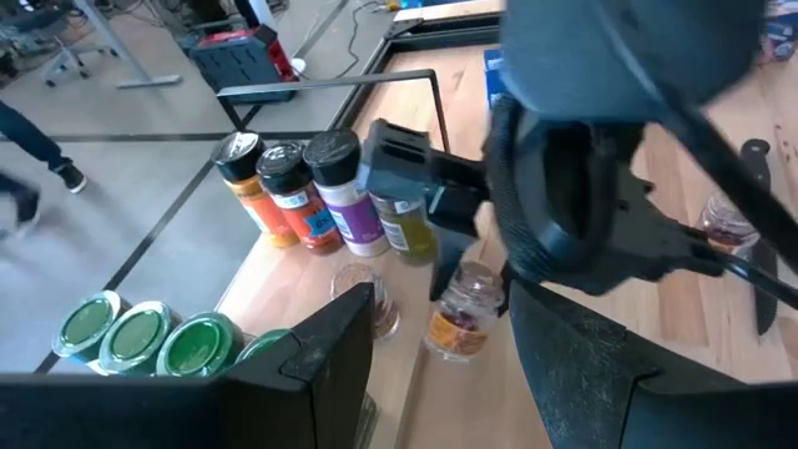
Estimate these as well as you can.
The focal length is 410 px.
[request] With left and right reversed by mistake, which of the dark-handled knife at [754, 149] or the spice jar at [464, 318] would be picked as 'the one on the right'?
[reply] the spice jar
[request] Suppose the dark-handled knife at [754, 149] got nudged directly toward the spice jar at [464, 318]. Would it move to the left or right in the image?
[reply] left
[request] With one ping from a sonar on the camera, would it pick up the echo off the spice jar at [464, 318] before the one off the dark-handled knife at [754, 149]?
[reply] yes
